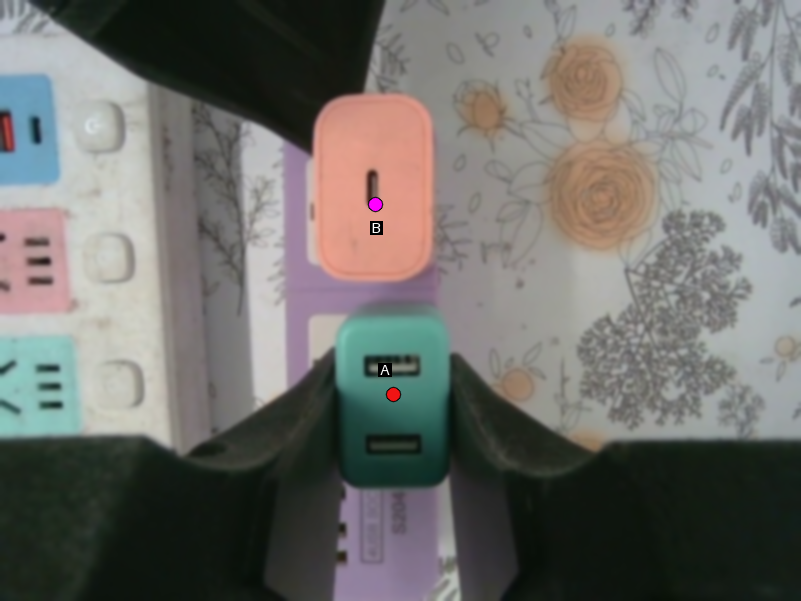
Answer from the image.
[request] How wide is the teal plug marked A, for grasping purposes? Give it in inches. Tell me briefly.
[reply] Just about 1.0 inches.
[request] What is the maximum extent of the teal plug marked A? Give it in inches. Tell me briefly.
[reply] Estimated 1.6 inches.
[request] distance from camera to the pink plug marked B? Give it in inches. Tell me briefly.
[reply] Around 4.4 inches.
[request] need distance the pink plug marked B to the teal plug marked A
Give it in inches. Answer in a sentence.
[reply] That's roughly 1.7 inches.
